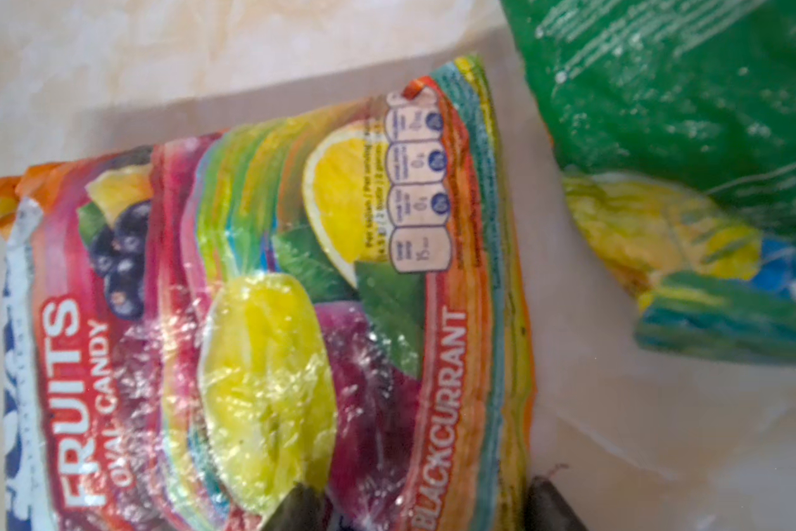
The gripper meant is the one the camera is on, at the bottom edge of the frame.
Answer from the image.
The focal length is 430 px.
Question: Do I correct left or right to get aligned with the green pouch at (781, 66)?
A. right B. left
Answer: A

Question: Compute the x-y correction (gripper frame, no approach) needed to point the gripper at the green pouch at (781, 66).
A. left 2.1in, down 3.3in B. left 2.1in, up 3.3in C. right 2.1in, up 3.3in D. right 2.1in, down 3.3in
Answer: C

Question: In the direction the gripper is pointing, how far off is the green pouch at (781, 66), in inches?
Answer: 0.3in.

